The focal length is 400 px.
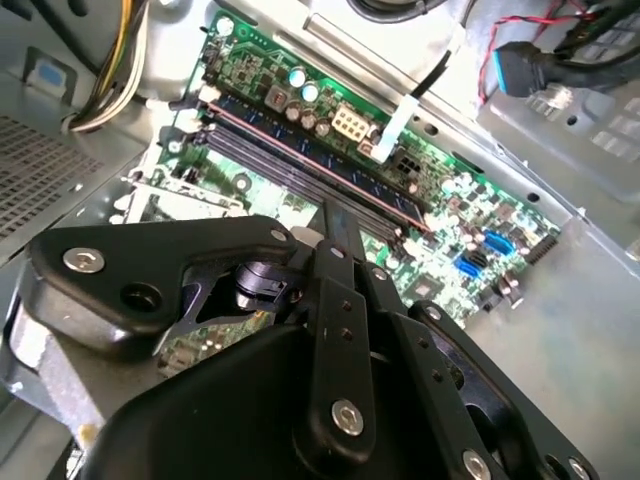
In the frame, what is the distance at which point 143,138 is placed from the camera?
0.240m

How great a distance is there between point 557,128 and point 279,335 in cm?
14.7

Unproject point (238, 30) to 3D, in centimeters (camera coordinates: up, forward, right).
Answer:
(10.6, 19.9, -4.1)

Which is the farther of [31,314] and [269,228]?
[269,228]

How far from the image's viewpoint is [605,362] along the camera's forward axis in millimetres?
202

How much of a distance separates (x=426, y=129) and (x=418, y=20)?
5.9 centimetres

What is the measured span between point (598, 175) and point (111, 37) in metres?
0.236

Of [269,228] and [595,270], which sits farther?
[595,270]

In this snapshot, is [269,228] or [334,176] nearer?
[269,228]

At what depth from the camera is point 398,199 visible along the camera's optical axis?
22.8 cm

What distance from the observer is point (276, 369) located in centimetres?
7.5

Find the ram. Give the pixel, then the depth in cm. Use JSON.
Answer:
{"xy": [299, 150], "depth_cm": 20.5}

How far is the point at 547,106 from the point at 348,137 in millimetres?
99

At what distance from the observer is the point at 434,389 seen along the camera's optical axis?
7.7 cm

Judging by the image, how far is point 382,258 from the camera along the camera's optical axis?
10.65 inches

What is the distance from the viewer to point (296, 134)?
21.4 centimetres

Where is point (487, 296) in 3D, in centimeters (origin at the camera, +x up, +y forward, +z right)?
(-4.0, 27.8, 11.9)

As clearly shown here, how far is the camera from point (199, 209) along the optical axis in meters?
0.239
